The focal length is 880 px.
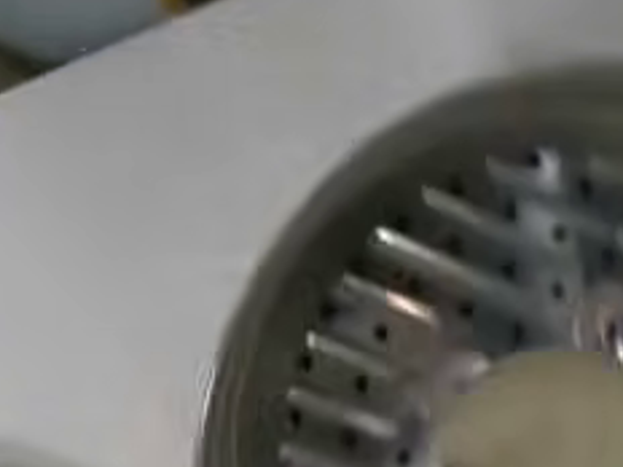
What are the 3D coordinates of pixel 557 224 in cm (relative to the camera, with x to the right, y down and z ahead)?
(10.5, -0.5, 36.9)

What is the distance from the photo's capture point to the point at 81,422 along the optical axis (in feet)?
1.683

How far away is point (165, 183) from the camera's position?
0.517m

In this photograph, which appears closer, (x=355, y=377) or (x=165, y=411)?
(x=355, y=377)

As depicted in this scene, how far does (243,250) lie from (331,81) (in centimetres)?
10.8

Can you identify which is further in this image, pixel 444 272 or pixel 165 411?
pixel 165 411

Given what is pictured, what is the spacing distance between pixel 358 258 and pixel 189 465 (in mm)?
204

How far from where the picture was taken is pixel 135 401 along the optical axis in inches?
20.20

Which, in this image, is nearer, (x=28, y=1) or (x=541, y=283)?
(x=541, y=283)

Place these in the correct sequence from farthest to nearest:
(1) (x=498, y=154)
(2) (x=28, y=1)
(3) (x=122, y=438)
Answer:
(2) (x=28, y=1) → (3) (x=122, y=438) → (1) (x=498, y=154)

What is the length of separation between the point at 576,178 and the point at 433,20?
187 millimetres

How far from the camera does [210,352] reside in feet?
1.686

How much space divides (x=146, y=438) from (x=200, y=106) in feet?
0.609

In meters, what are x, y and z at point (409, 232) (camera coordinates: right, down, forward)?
(0.041, -0.001, 0.370)

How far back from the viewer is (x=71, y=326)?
0.515m

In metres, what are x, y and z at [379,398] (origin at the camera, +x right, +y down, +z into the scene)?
(0.029, 0.069, 0.371)

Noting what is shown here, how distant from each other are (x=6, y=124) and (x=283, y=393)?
0.789 feet

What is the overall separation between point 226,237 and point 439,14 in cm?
17.7

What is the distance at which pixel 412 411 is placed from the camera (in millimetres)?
370

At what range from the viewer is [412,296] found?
0.370 metres

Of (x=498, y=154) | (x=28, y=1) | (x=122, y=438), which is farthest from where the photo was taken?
(x=28, y=1)

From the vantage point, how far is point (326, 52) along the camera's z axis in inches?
20.49

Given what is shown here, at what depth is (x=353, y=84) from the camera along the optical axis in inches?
20.45
